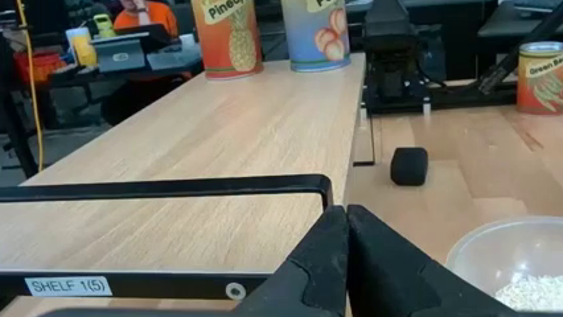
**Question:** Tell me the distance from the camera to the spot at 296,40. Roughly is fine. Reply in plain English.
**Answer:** I'd estimate 44 centimetres.

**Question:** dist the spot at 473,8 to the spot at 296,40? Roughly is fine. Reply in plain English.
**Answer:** It comes to 78 centimetres.

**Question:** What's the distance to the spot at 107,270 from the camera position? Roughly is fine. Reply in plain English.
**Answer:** The camera is 16 centimetres from the spot at 107,270.

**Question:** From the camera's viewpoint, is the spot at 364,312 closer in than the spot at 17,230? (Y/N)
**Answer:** Y

